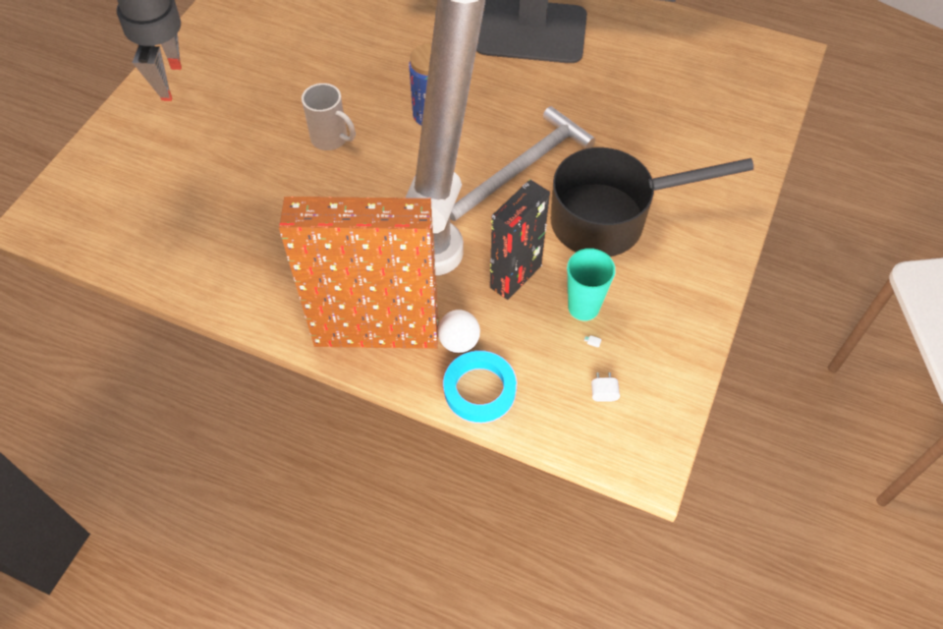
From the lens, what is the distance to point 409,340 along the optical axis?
4.695 feet

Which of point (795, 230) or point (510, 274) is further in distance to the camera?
point (795, 230)

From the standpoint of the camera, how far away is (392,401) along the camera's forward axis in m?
1.402

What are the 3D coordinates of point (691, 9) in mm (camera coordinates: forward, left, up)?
(1888, -460, 639)

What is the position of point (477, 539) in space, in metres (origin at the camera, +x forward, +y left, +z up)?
(2.200, -0.016, -0.548)

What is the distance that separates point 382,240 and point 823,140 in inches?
84.71

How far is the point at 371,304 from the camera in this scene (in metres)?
1.342

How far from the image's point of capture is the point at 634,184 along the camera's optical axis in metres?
1.584

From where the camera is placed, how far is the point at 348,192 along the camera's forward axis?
1626mm

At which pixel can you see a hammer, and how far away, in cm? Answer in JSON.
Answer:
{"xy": [526, 160], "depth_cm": 163.5}

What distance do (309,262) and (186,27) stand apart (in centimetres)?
87.8

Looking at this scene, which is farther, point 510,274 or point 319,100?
point 319,100

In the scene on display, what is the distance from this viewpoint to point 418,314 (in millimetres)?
1363

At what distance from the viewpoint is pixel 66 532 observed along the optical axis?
2.100 meters

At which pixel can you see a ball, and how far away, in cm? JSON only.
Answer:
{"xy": [459, 330], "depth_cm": 139.7}

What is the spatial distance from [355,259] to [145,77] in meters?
0.413

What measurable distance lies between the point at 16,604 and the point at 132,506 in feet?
1.078

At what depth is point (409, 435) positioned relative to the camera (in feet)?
7.698
